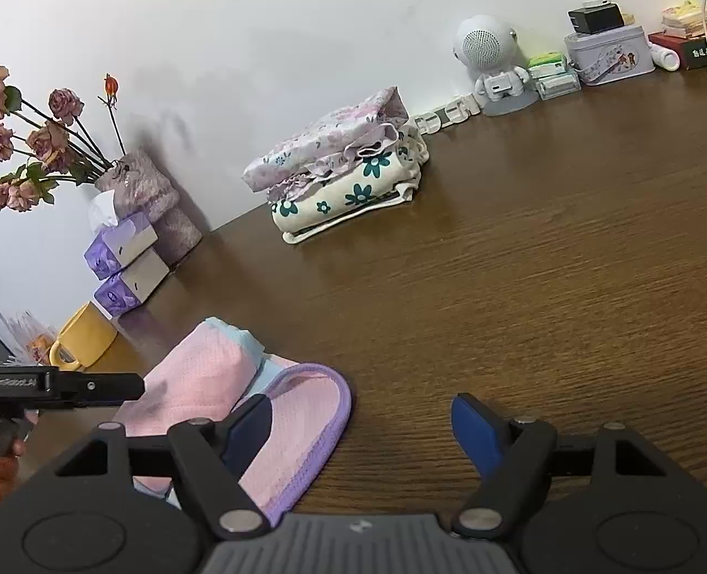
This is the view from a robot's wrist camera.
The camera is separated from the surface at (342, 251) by 384 mm.
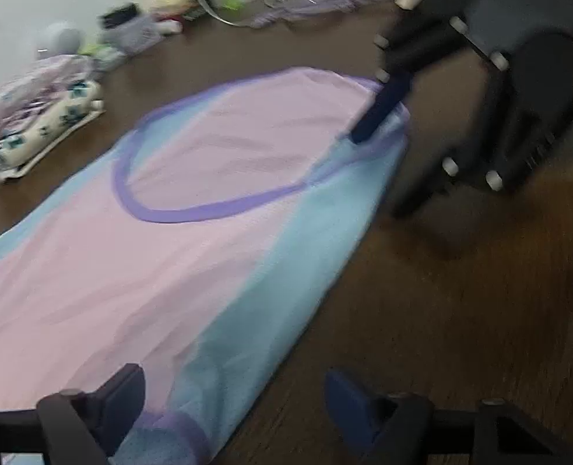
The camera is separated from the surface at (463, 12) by 212 mm.
